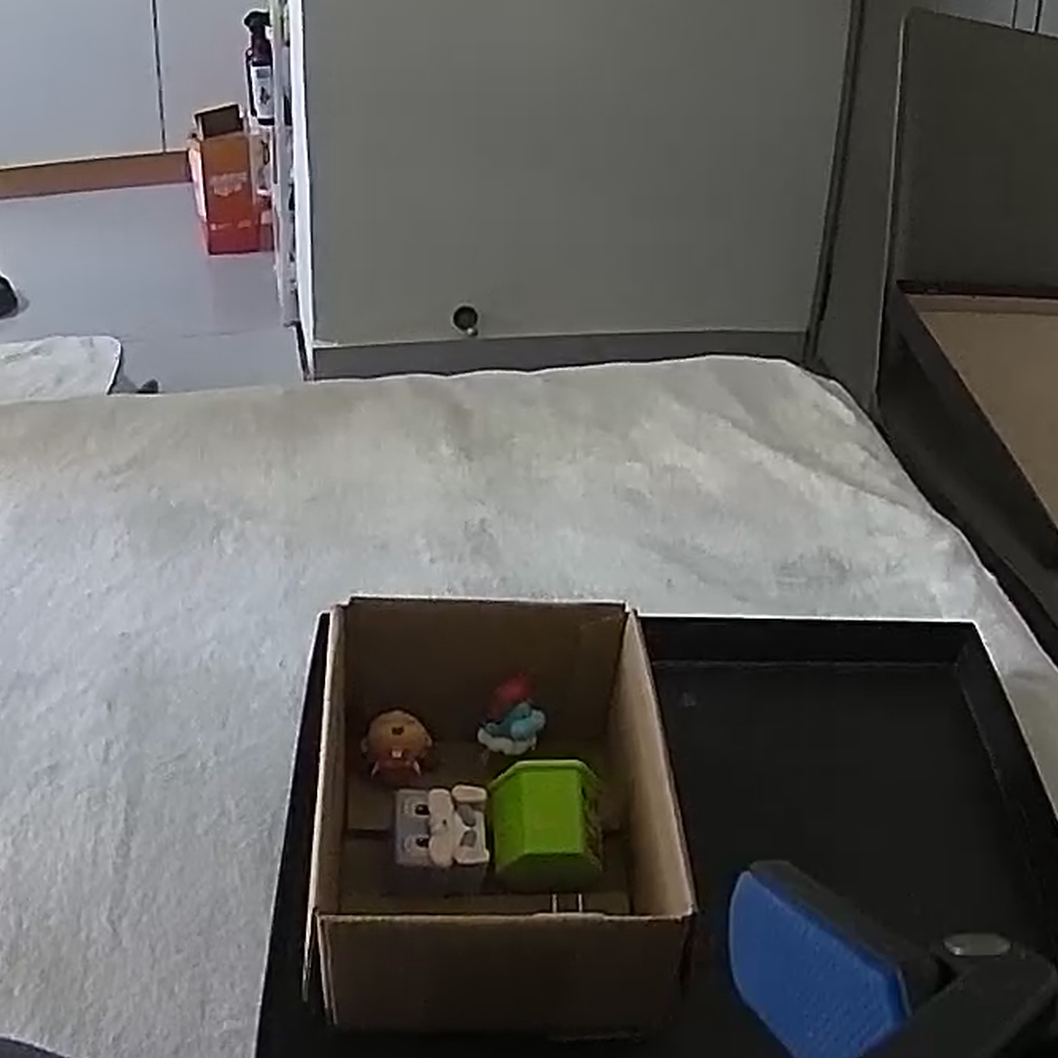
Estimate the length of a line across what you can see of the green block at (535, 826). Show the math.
Actual size ≈ 5.2 cm
Edges: (489, 826), (600, 826)
Size in pixels = 600 - 489 = 111 px
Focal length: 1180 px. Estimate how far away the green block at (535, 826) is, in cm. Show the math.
Distance from the camera = focal length * actual size / size in pixels = 1180 * 5.2 / 111 = 55.3 cm
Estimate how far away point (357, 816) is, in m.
0.593
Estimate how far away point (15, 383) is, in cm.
196.3
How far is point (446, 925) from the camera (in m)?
0.433
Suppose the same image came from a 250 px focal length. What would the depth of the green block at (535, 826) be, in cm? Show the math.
Distance from the camera = focal length * actual size / size in pixels = 250 * 5.2 / 111 = 11.7 cm
